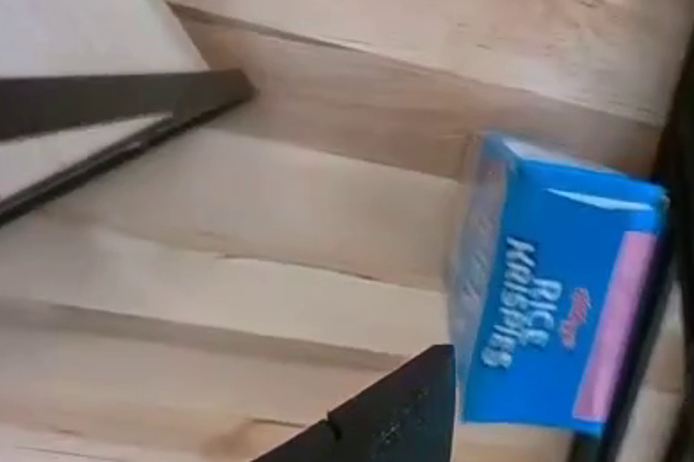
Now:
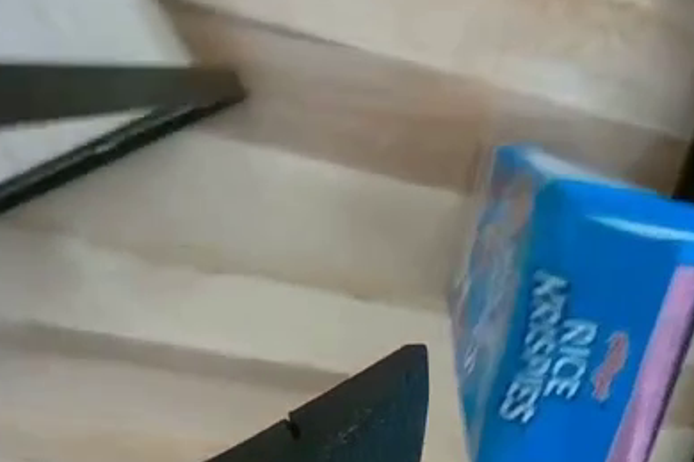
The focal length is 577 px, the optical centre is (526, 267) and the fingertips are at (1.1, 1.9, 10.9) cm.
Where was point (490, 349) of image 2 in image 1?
[475, 309]
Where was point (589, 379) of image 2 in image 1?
[558, 329]
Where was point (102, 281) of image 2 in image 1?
[129, 267]
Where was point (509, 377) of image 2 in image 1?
[489, 329]
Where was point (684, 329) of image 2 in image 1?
[639, 286]
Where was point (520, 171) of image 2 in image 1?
[499, 156]
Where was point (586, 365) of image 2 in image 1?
[555, 317]
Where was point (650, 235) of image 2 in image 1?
[604, 205]
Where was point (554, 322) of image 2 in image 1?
[525, 281]
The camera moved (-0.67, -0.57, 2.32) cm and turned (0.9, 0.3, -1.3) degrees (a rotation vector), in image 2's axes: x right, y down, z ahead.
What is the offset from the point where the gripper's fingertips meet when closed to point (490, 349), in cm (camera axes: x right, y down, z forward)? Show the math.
In image 1: (475, 309)
Lens distortion: small
Without the rotation = (475, 309) rotated by (-0.9, -0.3, 1.3) degrees = (471, 317)
Shift in y = 317 - 349 = -32 px
Pixels from centre = 317 - 267 = 50 px
Depth = (focal length × move down - pixels from centre × move ahead) / shift = (577 × (-0.57) - 50 × 2.32) / (-32) = (-328.89 - 116) / (-32) = -444.89 / (-32) = 13.9 cm
Right of the camera = (x - centre x) × depth / focal length = (490 - 526) × 13.9 / 577 = -0.9 cm
Down from the camera = (y - centre y) × depth / focal length = (349 - 267) × 13.9 / 577 = 2.0 cm
Offset = (right, down, depth) - fingertips = (-0.9, 2.0, 13.9) - (1.1, 1.9, 10.9) = (-2.0, 0.1, 3.0) cm
Between the fingers? no
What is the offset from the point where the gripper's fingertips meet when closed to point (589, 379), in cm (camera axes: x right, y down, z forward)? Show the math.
In image 1: (558, 329)
Lens distortion: small
Without the rotation = (558, 329) rotated by (-0.9, -0.3, 1.3) degrees = (554, 339)
Shift in y = 339 - 379 = -40 px
Pixels from centre = 339 - 267 = 72 px
Depth = (focal length × move down - pixels from centre × move ahead) / shift = (577 × (-0.57) - 72 × 2.32) / (-40) = (-328.89 - 167.04) / (-40) = -495.93 / (-40) = 12.4 cm
Right of the camera = (x - centre x) × depth / focal length = (589 - 526) × 12.4 / 577 = 1.4 cm
Down from the camera = (y - centre y) × depth / focal length = (379 - 267) × 12.4 / 577 = 2.4 cm
Offset = (right, down, depth) - fingertips = (1.4, 2.4, 12.4) - (1.1, 1.9, 10.9) = (0.3, 0.5, 1.5) cm
Between the fingers? maybe
